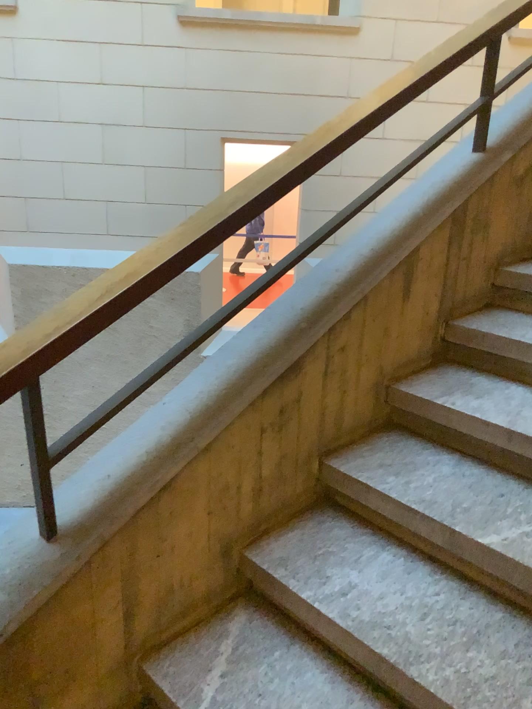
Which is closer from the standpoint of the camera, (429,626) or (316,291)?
(429,626)

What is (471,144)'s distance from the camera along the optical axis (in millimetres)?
2227

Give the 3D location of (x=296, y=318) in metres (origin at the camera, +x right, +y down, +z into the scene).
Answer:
(0.09, -0.08, 1.65)

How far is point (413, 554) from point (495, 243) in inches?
47.8

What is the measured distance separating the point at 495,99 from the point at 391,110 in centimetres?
90

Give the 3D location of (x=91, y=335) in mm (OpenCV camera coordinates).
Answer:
(-345, -23, 1166)

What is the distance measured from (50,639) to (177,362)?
70 centimetres

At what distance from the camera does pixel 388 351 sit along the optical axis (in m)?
1.87

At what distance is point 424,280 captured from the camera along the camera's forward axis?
75.8 inches

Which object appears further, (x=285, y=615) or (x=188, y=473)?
(x=285, y=615)

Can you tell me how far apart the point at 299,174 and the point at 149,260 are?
1.56 feet

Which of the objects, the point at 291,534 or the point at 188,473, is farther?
the point at 291,534

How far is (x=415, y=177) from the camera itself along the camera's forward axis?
2146mm

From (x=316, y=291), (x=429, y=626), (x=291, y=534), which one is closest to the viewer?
(x=429, y=626)

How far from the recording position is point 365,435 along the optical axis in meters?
1.87

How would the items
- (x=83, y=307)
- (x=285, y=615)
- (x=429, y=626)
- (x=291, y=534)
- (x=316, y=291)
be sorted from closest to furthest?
(x=83, y=307), (x=429, y=626), (x=285, y=615), (x=291, y=534), (x=316, y=291)

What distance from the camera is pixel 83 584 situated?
1.24 meters

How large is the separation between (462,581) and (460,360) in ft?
2.68

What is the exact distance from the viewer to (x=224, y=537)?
1.53 meters

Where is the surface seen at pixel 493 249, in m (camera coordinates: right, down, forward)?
(0.85, -0.36, 2.18)

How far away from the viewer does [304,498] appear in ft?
5.70

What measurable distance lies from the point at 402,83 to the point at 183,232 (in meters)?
0.90

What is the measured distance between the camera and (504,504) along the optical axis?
1529 mm
